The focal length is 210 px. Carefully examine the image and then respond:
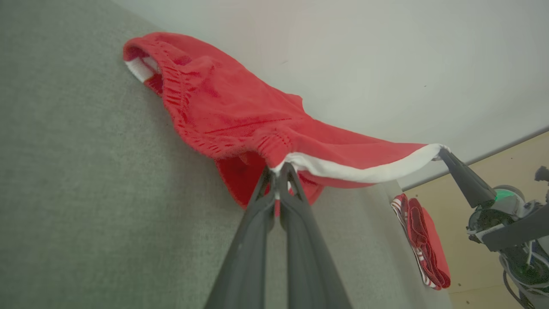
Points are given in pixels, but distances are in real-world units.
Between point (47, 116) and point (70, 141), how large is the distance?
0.018 metres

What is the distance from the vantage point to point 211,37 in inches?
15.34

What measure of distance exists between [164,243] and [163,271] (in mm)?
15

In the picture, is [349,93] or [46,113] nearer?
[46,113]

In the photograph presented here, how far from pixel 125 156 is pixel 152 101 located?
2.18 inches

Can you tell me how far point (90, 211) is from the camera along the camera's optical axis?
0.098 m

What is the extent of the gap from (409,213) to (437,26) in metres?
0.420

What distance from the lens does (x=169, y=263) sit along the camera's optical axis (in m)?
0.112

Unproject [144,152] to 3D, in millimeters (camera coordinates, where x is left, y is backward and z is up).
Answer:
(84, -131, 6)

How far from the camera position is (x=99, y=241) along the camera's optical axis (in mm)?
95

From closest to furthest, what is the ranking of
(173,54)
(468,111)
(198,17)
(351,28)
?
1. (173,54)
2. (198,17)
3. (351,28)
4. (468,111)

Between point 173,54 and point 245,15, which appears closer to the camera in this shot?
point 173,54

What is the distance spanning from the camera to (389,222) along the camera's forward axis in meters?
0.388

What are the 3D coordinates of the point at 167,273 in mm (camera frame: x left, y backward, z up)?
(58, -109, -59)

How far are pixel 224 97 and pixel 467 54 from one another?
670 millimetres

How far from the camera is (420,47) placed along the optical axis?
486 millimetres

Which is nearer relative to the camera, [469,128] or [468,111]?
[468,111]

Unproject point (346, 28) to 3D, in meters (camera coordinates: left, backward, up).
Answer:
(-0.145, -0.421, 0.275)

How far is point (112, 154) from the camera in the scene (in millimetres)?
118

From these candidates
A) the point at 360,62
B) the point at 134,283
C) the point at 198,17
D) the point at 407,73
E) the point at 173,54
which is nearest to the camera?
the point at 134,283

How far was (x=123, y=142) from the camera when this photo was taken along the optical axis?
0.412 feet

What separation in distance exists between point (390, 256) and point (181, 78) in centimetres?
36.9

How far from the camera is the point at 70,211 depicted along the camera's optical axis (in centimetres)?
9.3
